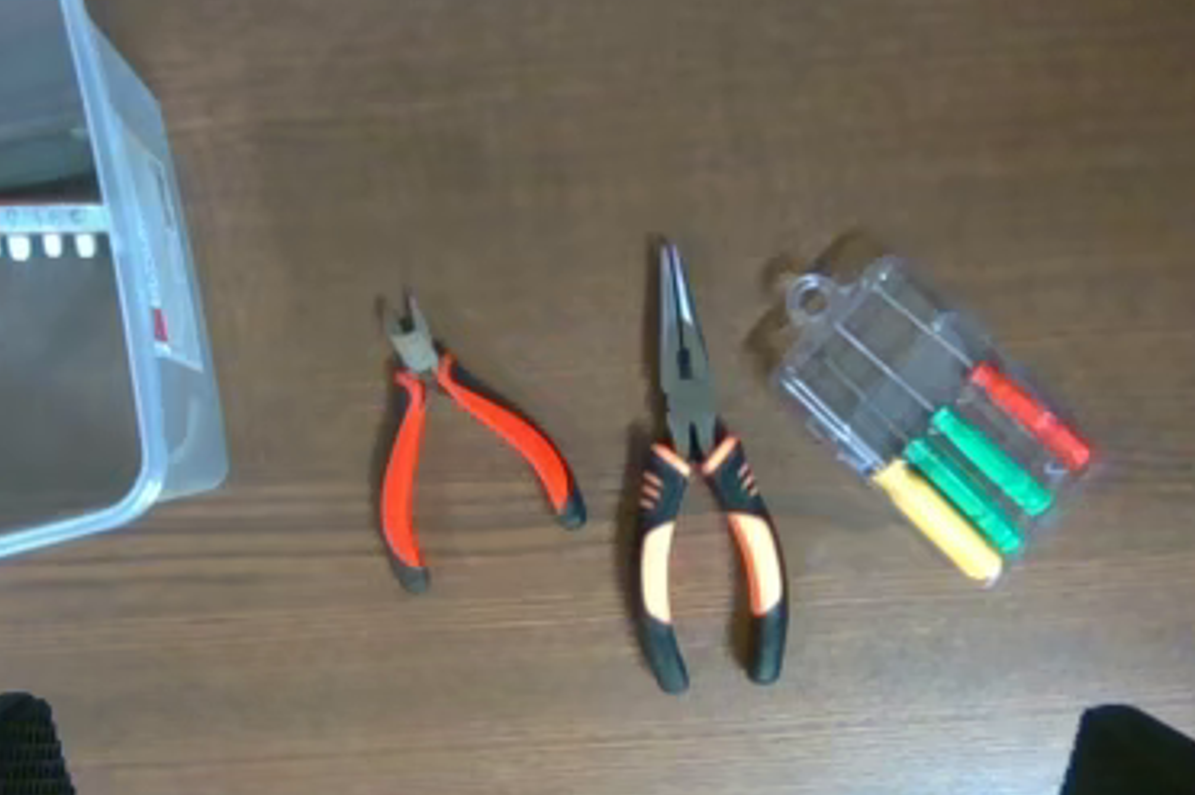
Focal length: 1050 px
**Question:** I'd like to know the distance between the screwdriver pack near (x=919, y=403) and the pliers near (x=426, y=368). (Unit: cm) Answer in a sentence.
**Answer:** I'd say 19 cm.

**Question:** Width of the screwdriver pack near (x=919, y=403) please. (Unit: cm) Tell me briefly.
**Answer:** roughly 7 cm

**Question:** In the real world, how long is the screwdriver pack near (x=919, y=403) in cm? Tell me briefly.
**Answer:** Maybe 13 cm.

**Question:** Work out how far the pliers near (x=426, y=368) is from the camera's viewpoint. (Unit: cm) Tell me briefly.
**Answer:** Close to 40 cm.

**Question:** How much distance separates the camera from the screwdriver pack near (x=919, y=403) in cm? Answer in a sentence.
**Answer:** That's 40 cm.

